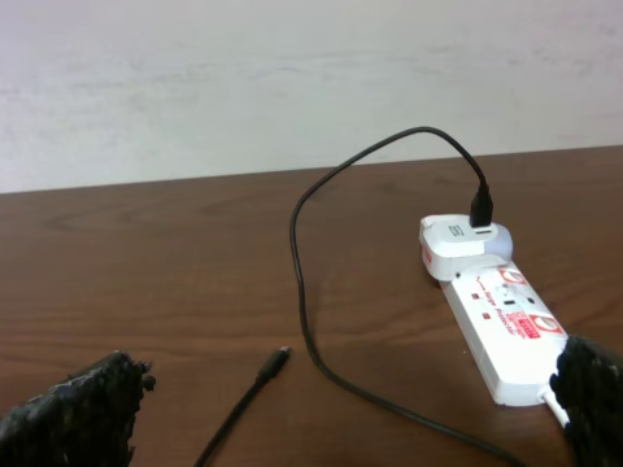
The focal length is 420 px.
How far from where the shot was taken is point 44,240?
0.499 meters

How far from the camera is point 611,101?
0.570 meters

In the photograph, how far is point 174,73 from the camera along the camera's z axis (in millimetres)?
541

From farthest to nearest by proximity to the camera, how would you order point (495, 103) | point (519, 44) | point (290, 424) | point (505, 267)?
point (495, 103) > point (519, 44) > point (505, 267) > point (290, 424)

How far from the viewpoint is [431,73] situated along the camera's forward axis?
54.6 centimetres

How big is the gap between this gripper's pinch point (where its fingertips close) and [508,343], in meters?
0.226

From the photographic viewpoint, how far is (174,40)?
1.712 ft

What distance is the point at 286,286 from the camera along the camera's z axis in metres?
0.390

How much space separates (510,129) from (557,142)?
0.080m

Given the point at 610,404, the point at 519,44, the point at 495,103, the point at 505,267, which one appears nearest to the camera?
the point at 610,404

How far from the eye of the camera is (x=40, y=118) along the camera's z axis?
0.570 meters

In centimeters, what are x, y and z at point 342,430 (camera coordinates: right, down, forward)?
(1.9, 12.3, 26.2)

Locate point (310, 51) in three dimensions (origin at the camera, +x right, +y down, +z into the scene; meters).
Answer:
(0.000, -0.230, 0.531)

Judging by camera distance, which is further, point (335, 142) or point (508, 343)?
point (335, 142)

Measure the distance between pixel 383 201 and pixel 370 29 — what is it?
216 millimetres

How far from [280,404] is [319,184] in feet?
1.036

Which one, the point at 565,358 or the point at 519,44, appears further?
the point at 519,44

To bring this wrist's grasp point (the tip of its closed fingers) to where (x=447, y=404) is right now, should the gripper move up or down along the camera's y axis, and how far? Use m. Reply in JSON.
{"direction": "down", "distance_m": 0.077}

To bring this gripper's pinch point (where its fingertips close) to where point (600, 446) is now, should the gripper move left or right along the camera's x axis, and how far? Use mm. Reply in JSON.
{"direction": "right", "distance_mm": 52}

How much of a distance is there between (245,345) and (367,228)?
19.7cm

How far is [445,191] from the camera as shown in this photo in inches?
20.56

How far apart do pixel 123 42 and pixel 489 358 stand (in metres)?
0.532

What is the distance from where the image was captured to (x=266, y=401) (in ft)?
0.938

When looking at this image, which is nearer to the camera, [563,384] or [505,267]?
[563,384]

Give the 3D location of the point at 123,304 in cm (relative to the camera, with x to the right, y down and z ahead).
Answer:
(-16.8, 6.4, 38.9)

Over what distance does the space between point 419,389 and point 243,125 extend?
42.3cm

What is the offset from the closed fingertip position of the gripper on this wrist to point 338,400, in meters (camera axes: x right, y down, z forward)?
(0.013, 0.077, 0.186)
